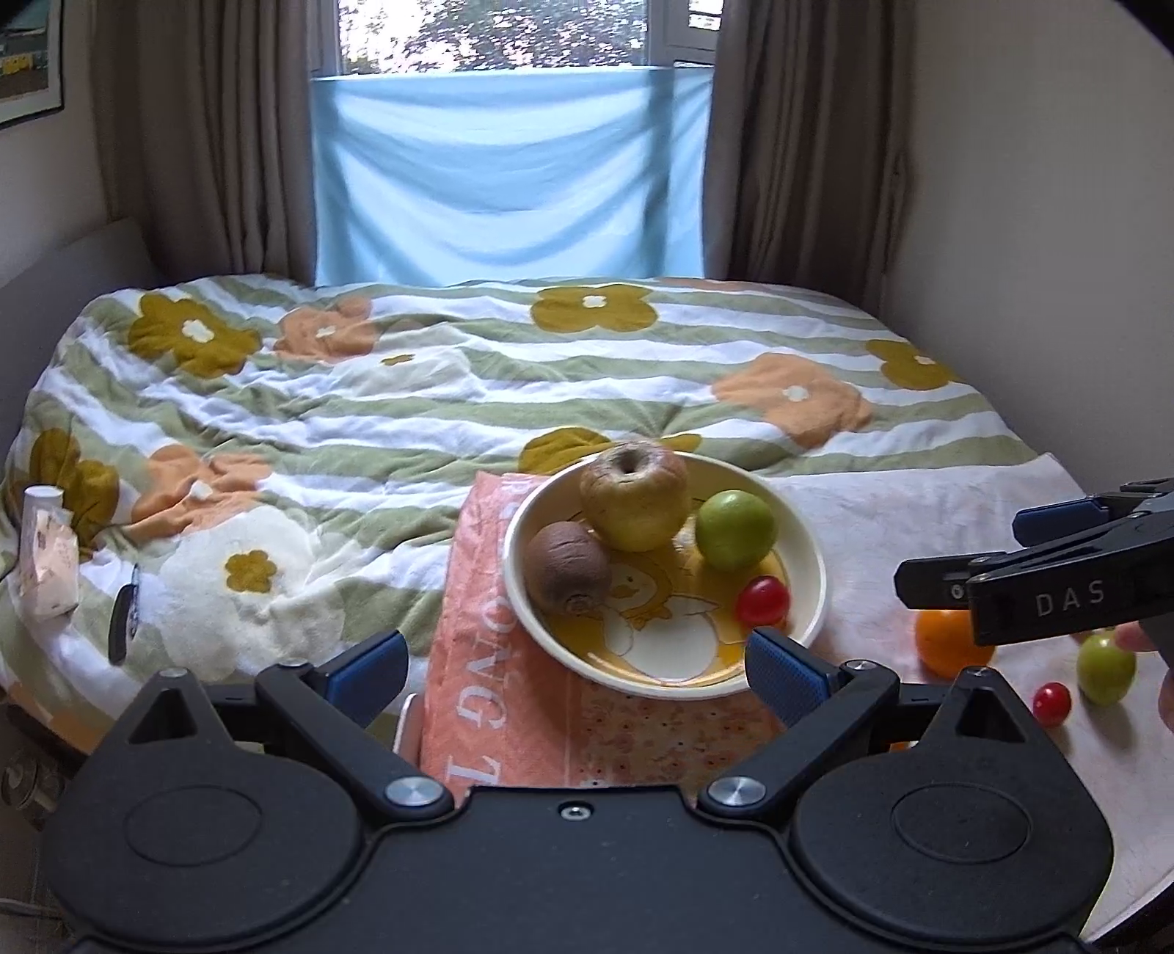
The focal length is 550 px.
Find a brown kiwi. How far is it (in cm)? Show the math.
Location: (564, 561)
Opposite edges: (523, 568), (609, 568)
Apparent size = 609 - 523 = 86 px
Actual size ≈ 4.9 cm
Depth = focal length × actual size / apparent size = 550 × 4.9 / 86 = 31.3 cm
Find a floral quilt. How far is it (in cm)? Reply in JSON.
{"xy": [279, 448], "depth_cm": 79.2}
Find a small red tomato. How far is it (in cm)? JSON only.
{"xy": [764, 601], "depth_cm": 30.1}
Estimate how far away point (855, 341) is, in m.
1.076
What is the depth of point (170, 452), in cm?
71.4
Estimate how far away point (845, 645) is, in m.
0.305
